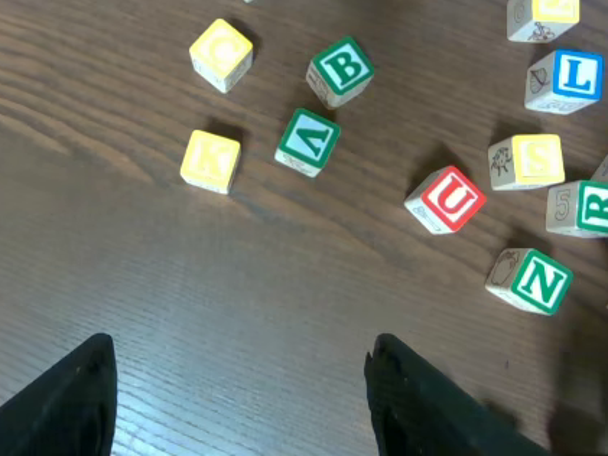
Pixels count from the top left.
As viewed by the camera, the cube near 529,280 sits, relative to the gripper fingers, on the right.
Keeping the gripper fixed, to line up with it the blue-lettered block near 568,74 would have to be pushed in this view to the left.
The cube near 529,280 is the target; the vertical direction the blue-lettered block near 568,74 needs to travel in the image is down.
